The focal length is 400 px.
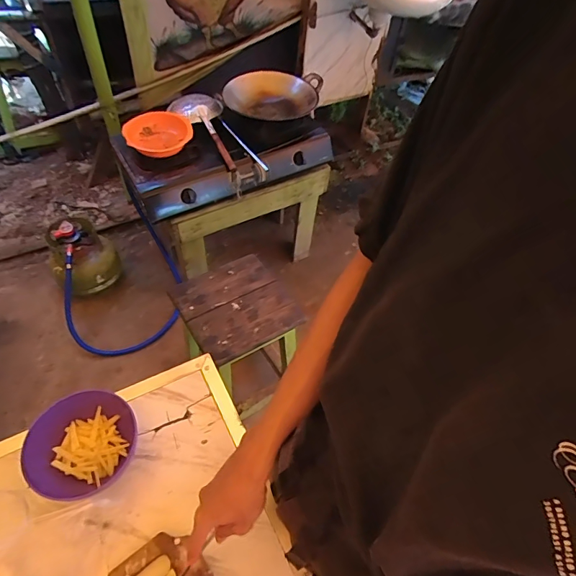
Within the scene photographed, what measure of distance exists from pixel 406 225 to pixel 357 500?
0.234 metres

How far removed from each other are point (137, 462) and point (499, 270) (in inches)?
24.07

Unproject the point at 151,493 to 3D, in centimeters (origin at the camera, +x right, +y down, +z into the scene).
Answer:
(-20.6, 31.1, 60.8)

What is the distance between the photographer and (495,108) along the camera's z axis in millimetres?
231

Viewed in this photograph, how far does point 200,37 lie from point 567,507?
1966 millimetres

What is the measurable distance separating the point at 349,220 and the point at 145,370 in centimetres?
120.8

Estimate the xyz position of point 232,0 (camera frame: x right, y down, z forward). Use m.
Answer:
(-0.230, -1.202, 1.679)

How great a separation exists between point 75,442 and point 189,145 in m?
0.969

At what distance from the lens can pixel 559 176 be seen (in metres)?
0.191

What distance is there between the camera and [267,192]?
1.419 m

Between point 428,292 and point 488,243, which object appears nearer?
point 488,243

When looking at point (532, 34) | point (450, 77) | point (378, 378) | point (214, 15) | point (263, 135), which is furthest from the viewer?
point (214, 15)

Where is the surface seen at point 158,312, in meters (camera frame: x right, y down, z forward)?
(-0.538, 0.103, 1.671)

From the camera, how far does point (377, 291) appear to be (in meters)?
0.337

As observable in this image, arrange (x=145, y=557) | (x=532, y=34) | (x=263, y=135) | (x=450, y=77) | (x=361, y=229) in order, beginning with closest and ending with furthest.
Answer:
(x=532, y=34), (x=450, y=77), (x=361, y=229), (x=145, y=557), (x=263, y=135)

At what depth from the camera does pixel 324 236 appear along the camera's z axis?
6.567ft

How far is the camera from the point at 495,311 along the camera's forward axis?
0.226 metres

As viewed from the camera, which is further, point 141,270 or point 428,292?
point 141,270

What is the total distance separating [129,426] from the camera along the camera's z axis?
0.650 meters

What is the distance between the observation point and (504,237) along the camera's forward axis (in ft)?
0.721

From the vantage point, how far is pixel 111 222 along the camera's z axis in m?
1.876

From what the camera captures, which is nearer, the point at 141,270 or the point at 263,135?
the point at 263,135

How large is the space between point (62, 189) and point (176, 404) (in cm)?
172.6
